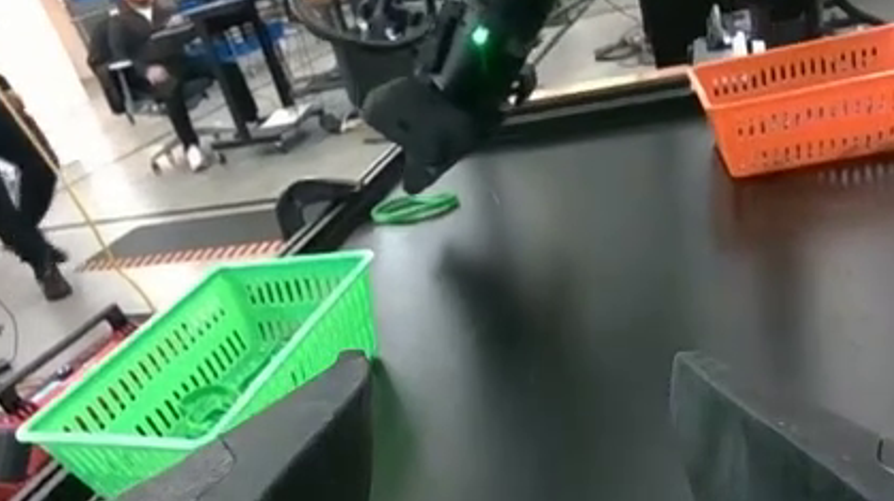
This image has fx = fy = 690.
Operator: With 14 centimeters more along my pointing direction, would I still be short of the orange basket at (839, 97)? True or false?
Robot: true
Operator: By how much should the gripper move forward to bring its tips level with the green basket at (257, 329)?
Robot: 29.1 centimeters
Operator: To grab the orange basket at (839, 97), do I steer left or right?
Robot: right
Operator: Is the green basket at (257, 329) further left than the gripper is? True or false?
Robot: true
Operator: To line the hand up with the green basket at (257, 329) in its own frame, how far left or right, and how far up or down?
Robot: 14.0 centimeters left, 13.1 centimeters down
